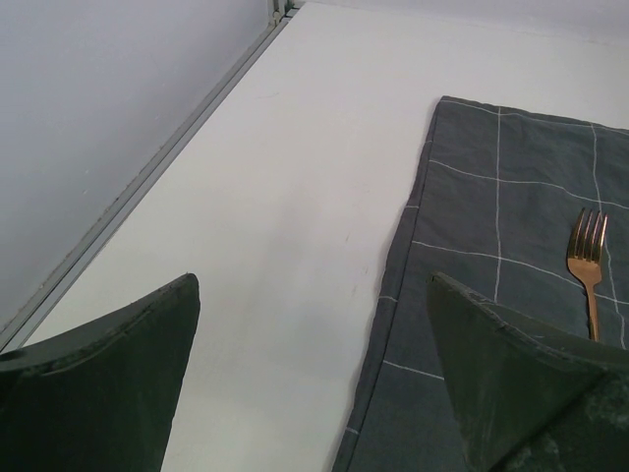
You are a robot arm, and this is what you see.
how far is the dark grey checked cloth at pixel column 507, row 176 in front of gripper along the direction its pointing Looks like 17.5 centimetres.
how far is the dark grey checked cloth at pixel column 507, row 176 off the gripper centerline, left or right? Roughly 17.2 centimetres right.
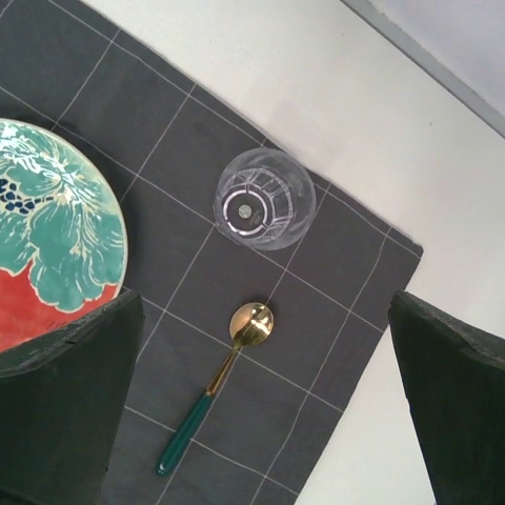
how far is the spoon at pixel column 251, row 323 in front of gripper along the direction its pointing Looks like 11.3 centimetres.
how far is the spoon at pixel column 251, row 323 off the gripper centerline, left or right? Roughly 1.5 centimetres left.
